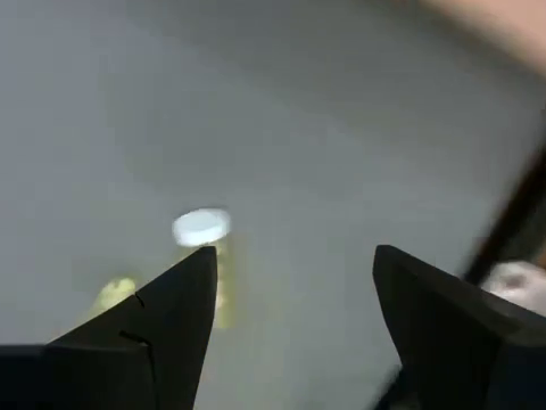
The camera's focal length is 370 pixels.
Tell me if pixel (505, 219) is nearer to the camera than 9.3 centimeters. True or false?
false
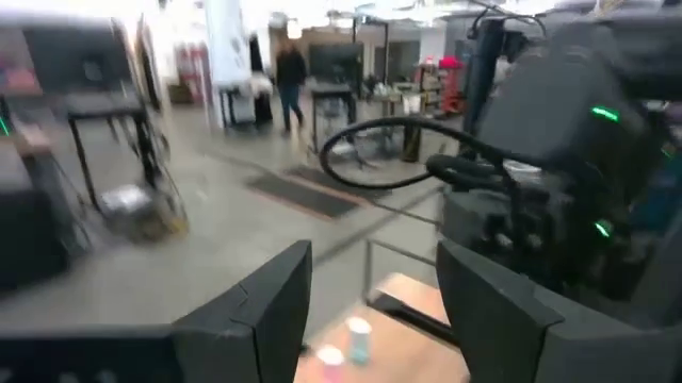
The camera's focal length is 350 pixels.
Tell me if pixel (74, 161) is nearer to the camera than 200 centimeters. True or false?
false
